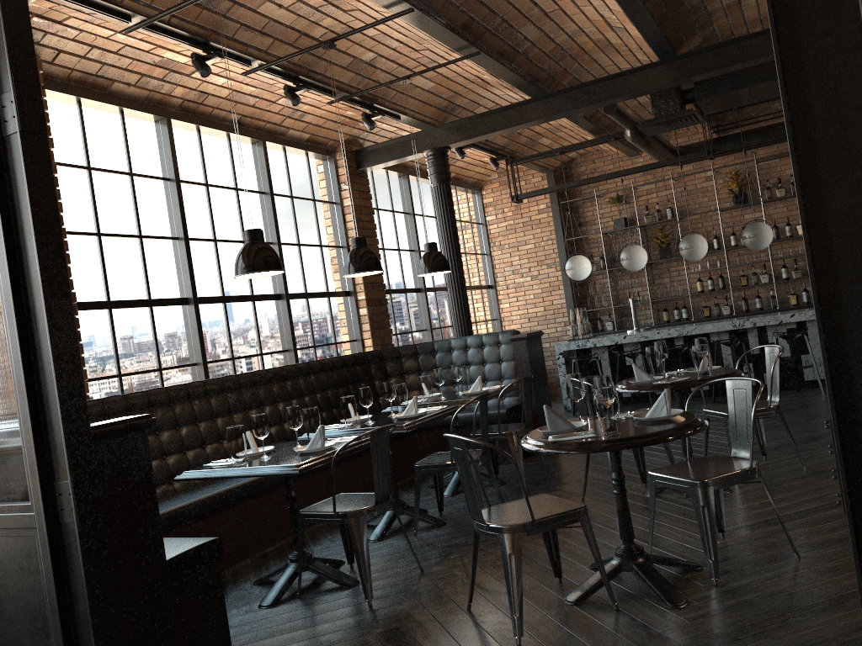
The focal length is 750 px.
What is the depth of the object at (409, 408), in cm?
514.8
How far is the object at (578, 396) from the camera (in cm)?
369.8
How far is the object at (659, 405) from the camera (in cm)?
349.5
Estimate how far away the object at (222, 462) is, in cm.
419.3
